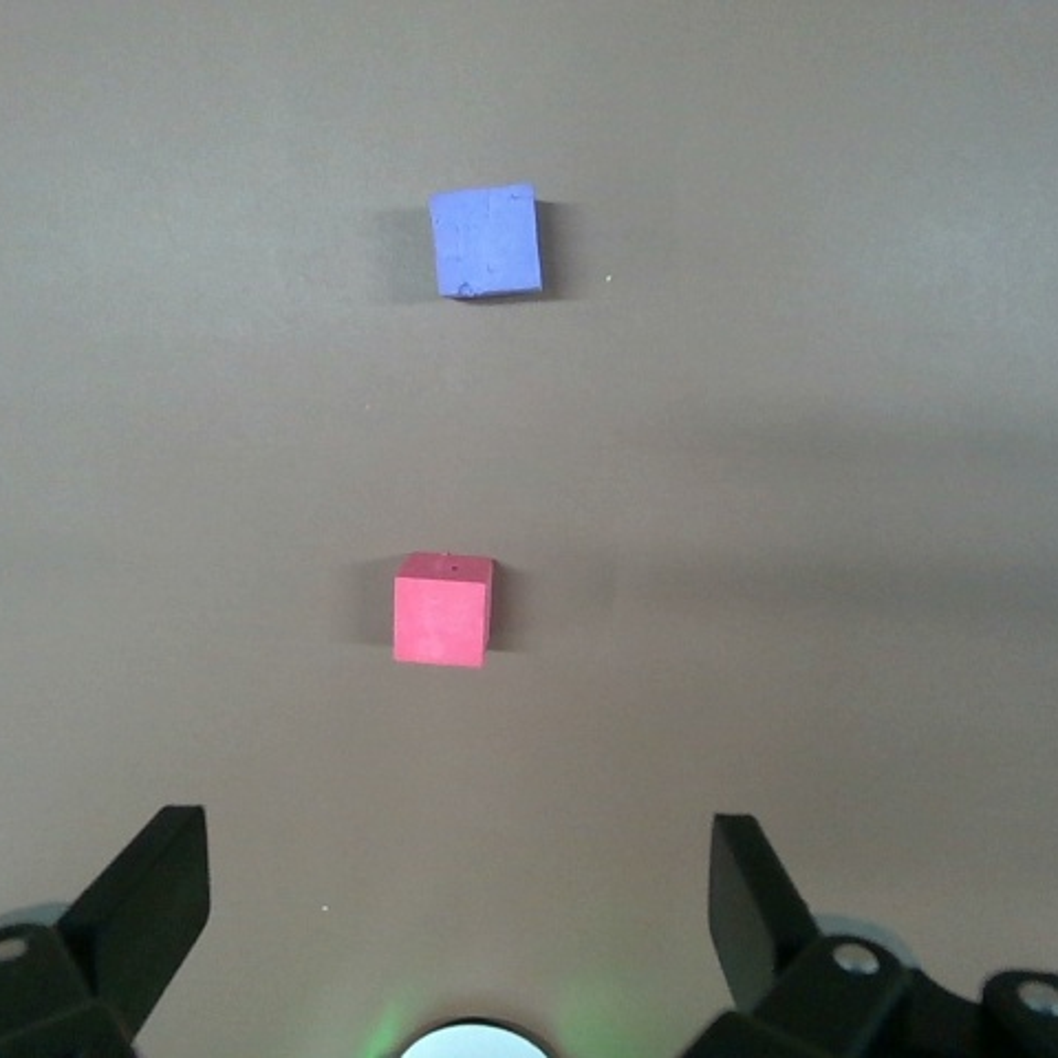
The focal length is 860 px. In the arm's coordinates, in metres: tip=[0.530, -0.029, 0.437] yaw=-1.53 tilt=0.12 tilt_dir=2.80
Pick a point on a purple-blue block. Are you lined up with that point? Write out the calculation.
Purple-blue block: at (486, 225)
Going straight down, the gripper lands at: (528, 499)
Error right in the picture ~ -0.021 m
Error up in the picture ~ 0.173 m
Picture right, in the arm's axes = (cos(yaw), sin(yaw)) = (cos(-1.53), sin(-1.53)) = (0.041, -0.999)
Picture up, in the arm's axes = (-sin(yaw), cos(yaw)) = (0.999, 0.041)
Move = error right * picture right + error up * picture up = -0.021 * (0.041, -0.999) + 0.173 * (0.999, 0.041) = (0.172, 0.028) m
New position = tip + move = (0.530, -0.029) + (0.172, 0.028) = (0.702, -0.001) m
Length of the move = sqrt(0.172**2 + 0.028**2) = 0.174 m
Lined up (within 0.02 m)? 0.174 >= 0.02, so no
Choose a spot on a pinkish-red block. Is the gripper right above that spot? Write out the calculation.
Pinkish-red block: at (441, 589)
Going straight down, the gripper lands at: (528, 499)
Error right in the picture ~ -0.056 m
Error up in the picture ~ -0.050 m
Picture right, in the arm's axes = (cos(yaw), sin(yaw)) = (cos(-1.53), sin(-1.53)) = (0.041, -0.999)
Picture up, in the arm's axes = (-sin(yaw), cos(yaw)) = (0.999, 0.041)
Move = error right * picture right + error up * picture up = -0.056 * (0.041, -0.999) + (-0.050) * (0.999, 0.041) = (-0.052, 0.054) m
New position = tip + move = (0.530, -0.029) + (-0.052, 0.054) = (0.478, 0.025) m
Length of the move = sqrt((-0.052)**2 + 0.054**2) = 0.075 m
Lined up (within 0.02 m)? 0.075 >= 0.02, so no
